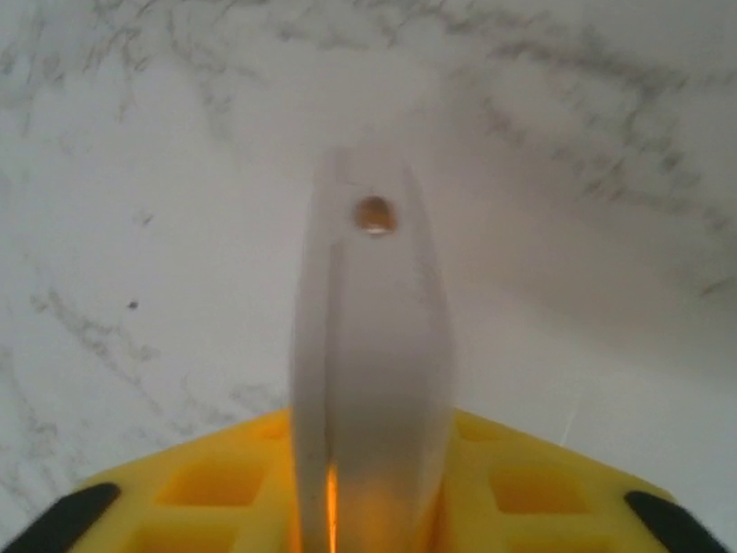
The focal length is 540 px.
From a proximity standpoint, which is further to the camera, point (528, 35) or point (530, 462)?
point (528, 35)

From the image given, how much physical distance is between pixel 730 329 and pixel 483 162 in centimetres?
5.4

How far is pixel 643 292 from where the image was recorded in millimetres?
100

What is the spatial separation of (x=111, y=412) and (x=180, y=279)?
0.294ft

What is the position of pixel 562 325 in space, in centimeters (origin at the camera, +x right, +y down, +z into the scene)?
(3.9, 1.0, 11.0)

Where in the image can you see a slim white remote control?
(371, 350)

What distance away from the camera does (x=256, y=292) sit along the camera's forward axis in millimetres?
161

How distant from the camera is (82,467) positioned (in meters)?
0.263

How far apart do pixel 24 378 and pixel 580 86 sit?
29.9 cm

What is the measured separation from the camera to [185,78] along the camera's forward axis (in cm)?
15.9

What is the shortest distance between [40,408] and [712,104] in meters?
0.309

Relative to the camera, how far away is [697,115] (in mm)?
89

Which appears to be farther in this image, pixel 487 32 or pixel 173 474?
pixel 487 32

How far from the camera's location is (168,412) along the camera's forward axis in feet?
0.673

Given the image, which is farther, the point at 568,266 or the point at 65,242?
the point at 65,242

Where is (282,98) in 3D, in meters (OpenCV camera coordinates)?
(-0.022, -0.046, 0.139)

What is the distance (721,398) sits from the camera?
0.315 feet

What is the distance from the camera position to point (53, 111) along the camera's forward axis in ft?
0.679
